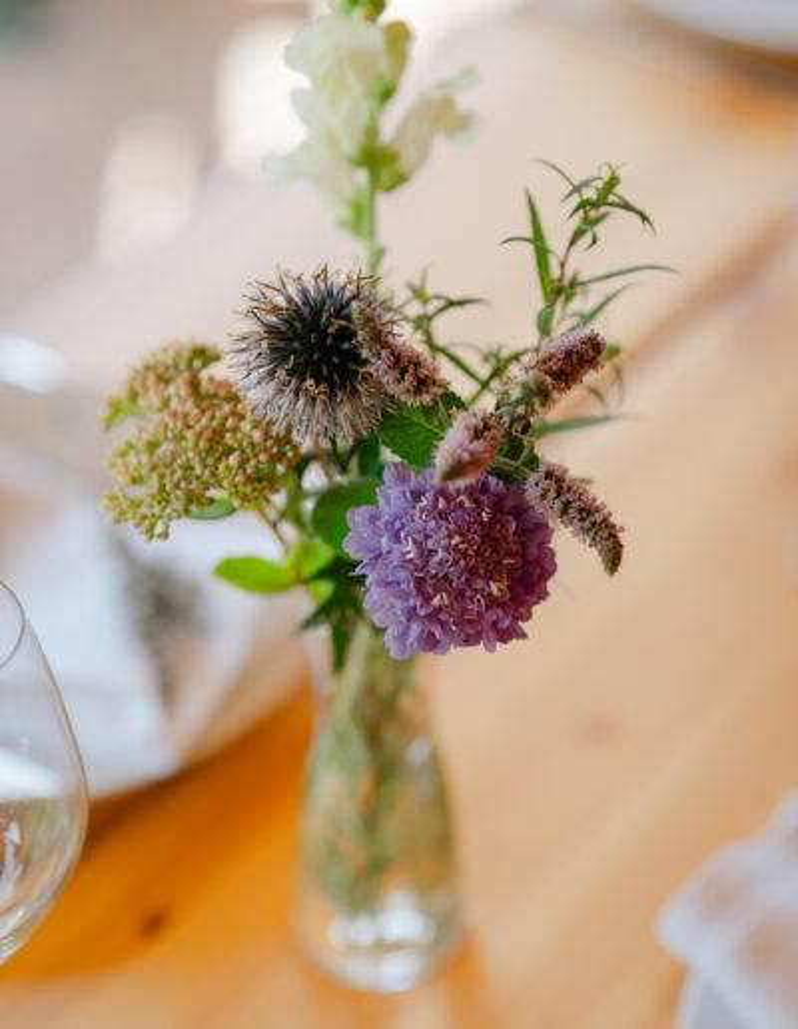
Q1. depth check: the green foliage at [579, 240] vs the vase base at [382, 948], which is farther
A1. vase base

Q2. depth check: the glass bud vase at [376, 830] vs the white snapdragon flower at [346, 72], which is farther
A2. glass bud vase

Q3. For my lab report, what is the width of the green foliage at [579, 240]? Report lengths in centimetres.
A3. 4.3

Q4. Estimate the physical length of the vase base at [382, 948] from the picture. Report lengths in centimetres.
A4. 5.4

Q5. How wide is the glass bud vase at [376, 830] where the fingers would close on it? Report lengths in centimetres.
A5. 5.1

